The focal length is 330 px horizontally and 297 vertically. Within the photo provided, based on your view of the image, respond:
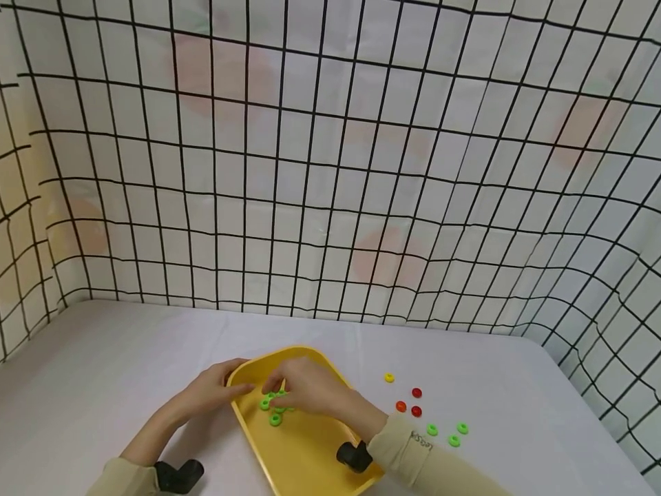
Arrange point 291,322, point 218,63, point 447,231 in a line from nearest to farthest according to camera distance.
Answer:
1. point 218,63
2. point 447,231
3. point 291,322

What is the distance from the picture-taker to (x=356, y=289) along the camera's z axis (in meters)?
0.693

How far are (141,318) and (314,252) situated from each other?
14.78 inches

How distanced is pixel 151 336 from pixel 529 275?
75.9 cm

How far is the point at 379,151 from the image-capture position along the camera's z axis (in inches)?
21.75

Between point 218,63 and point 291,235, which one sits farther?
point 291,235

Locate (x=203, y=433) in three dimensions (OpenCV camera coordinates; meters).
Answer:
(-0.180, 0.291, 0.472)

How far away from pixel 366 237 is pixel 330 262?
3.63 inches

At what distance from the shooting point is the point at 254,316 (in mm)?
711

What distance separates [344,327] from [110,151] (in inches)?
21.97

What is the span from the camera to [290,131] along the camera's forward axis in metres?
0.535

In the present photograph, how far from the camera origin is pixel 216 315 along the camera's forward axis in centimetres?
69.5

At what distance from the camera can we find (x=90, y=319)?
2.136ft

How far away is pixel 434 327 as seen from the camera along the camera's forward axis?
2.432ft

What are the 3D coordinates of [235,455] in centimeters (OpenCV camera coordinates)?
(-13.0, 31.5, 45.5)

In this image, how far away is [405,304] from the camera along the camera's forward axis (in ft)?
2.306

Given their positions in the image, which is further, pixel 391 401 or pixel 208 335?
pixel 208 335

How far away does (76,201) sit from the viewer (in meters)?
0.595

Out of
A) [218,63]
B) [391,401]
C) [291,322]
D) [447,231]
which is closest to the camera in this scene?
[218,63]

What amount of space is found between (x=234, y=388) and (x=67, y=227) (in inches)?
17.79

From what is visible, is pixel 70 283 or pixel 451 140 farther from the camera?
pixel 70 283

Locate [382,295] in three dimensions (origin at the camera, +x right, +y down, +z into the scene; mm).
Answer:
(110, 111, 698)

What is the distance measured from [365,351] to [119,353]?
0.444 meters
